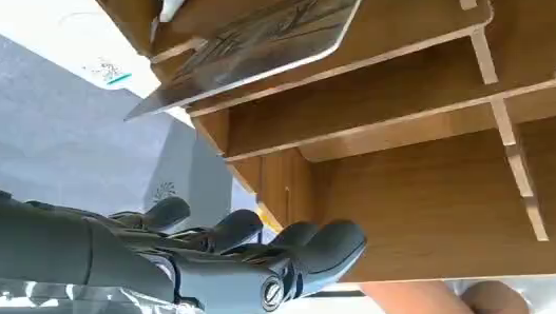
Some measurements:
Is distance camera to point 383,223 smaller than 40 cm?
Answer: Yes
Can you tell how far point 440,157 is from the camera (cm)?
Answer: Around 22.8 cm
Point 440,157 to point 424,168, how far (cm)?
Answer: Around 0.9 cm
